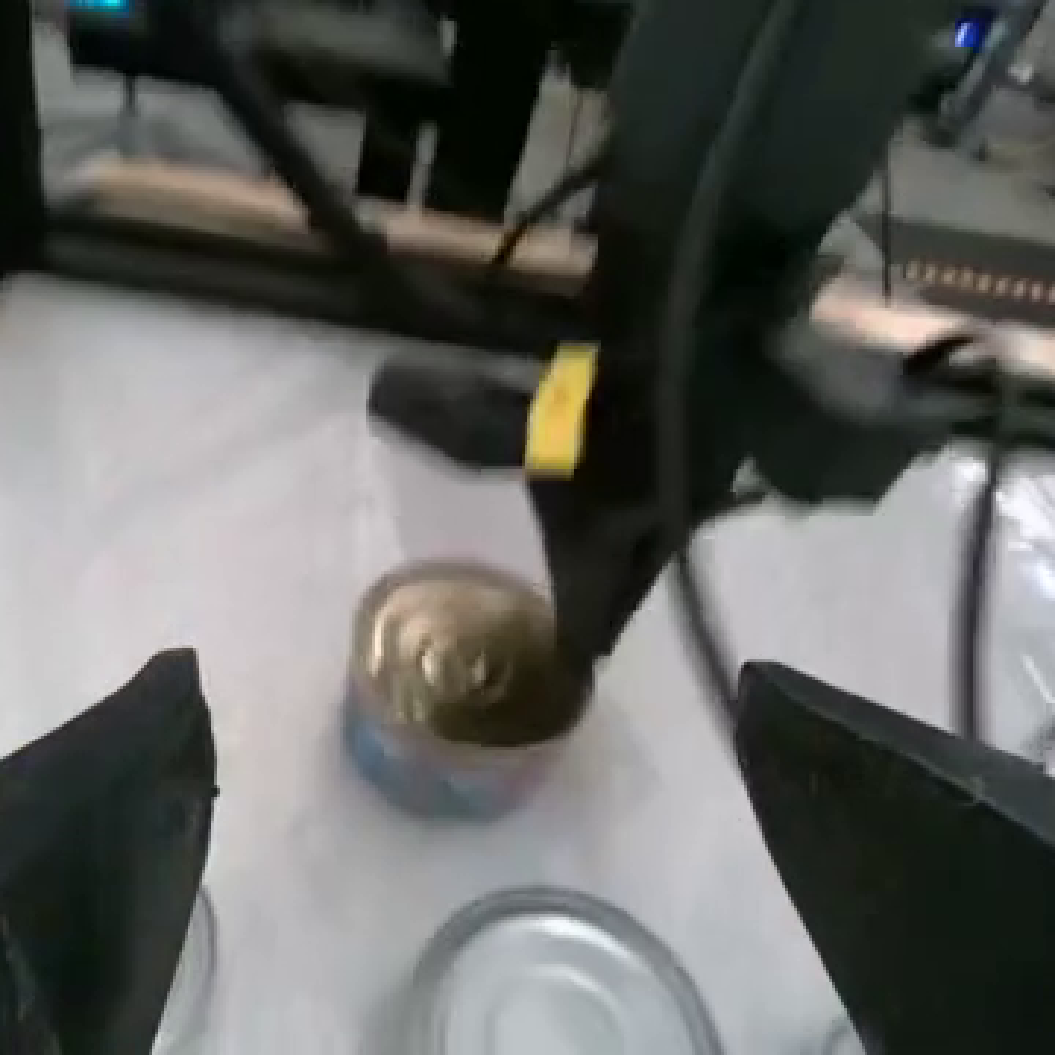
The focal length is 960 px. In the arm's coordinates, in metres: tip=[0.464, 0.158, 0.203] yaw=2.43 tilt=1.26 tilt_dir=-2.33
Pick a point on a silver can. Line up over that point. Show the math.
Silver can: at (467, 701)
Where the gripper would land: below the image
Gap right in the image ≈ 0.037 m
Gap up in the image ≈ 0.143 m
Image right, in the arm's axes = (cos(yaw), sin(yaw)) = (cos(2.43), sin(2.43)) = (-0.757, 0.653)
Image up, in the arm's axes = (-sin(yaw), cos(yaw)) = (-0.653, -0.757)
Move = gap right × image right + gap up × image up = 0.037 × (-0.757, 0.653) + 0.143 × (-0.653, -0.757) = (-0.121, -0.084) m
New position = tip + move = (0.464, 0.158) + (-0.121, -0.084) = (0.343, 0.074) m
Length of the move = √((-0.121)² + (-0.084)²) = 0.147 m
Lined up before the move (within 0.02 m)? 0.147 ≥ 0.02, so no
